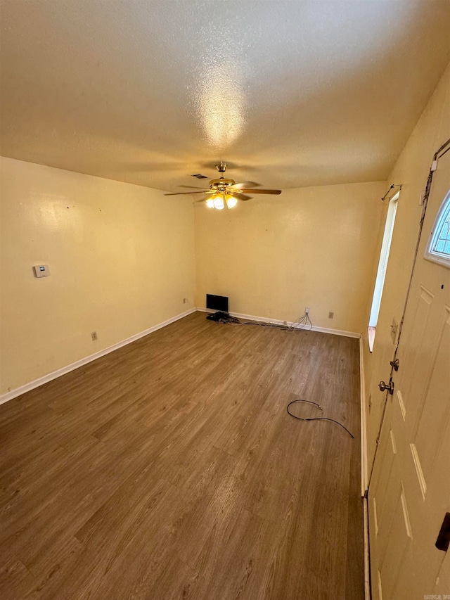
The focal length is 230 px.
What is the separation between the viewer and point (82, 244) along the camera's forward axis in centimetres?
296

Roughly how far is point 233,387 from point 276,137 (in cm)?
244

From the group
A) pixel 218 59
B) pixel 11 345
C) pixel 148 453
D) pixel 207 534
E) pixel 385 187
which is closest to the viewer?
pixel 218 59

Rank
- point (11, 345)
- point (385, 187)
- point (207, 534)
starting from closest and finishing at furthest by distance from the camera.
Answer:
point (207, 534) < point (11, 345) < point (385, 187)

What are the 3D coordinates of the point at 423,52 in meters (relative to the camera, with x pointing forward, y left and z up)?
(0.93, -0.80, 0.99)

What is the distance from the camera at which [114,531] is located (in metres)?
1.38

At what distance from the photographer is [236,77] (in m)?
1.10

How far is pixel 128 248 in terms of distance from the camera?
3553mm

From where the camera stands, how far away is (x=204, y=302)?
5.23 m

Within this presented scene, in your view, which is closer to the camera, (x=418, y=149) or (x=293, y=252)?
(x=418, y=149)

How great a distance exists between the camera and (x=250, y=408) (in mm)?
2373

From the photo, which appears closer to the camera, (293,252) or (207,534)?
(207,534)

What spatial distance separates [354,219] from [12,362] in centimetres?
479

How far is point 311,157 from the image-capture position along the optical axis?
2229 millimetres

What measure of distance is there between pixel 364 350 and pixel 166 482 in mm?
2901

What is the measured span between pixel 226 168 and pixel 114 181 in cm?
165

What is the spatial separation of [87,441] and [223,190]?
2728 mm

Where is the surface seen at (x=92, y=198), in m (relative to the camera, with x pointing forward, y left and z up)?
(2.98, 1.70, 1.31)

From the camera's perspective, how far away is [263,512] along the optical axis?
1485 mm

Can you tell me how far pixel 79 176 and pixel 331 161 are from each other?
2.87 meters

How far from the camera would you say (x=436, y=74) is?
1059 mm

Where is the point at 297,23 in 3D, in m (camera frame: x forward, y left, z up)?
(0.81, -0.25, 0.96)

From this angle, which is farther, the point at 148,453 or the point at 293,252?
the point at 293,252
